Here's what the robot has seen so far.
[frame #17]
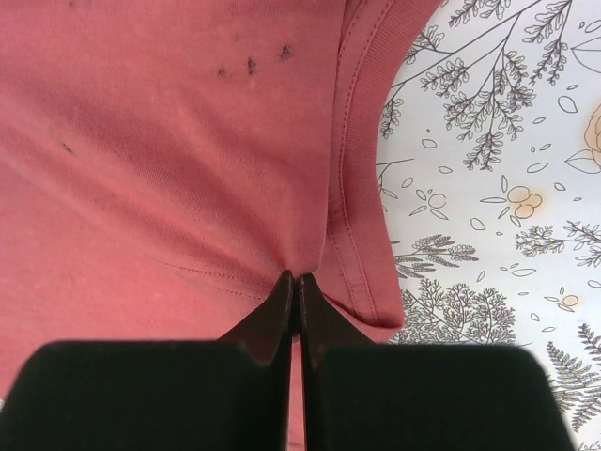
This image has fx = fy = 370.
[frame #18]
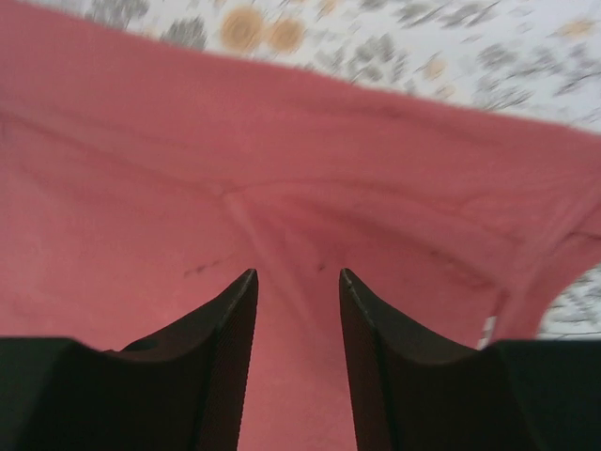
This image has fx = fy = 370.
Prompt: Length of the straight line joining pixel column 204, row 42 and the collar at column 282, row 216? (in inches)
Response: The distance is about 6.7 inches.

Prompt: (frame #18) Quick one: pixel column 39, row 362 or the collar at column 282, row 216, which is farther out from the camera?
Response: The collar at column 282, row 216 is further.

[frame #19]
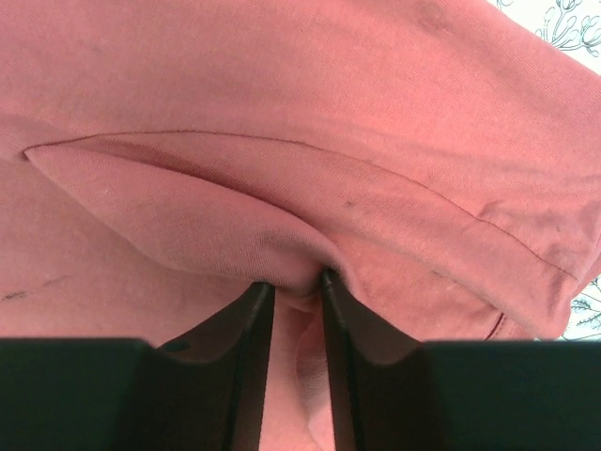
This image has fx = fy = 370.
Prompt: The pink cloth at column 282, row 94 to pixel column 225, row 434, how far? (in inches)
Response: It comes to 4.2 inches.

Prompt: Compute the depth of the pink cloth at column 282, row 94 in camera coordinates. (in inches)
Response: Roughly 5.1 inches.

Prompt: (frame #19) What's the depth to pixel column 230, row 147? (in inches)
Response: Its depth is about 5.1 inches.

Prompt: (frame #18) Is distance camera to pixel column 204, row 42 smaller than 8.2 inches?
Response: no

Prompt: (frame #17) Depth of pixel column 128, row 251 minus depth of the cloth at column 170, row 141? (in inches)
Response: It's 1.7 inches farther away.

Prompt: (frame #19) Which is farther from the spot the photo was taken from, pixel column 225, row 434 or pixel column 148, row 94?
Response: Pixel column 148, row 94 is the farther one.

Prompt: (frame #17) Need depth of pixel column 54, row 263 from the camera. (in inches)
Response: Close to 9.3 inches.

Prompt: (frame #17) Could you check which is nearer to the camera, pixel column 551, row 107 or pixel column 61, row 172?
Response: Should be pixel column 551, row 107.

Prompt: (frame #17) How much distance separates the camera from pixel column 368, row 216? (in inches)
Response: Depth: 7.1 inches.

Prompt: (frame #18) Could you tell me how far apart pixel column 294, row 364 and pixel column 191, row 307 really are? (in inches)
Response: About 4.0 inches.

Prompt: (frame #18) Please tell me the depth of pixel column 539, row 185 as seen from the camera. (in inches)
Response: Approximately 9.5 inches.

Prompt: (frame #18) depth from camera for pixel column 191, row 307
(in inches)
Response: About 12.4 inches from the camera.

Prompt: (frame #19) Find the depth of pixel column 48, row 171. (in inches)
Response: I'd say 4.7 inches.

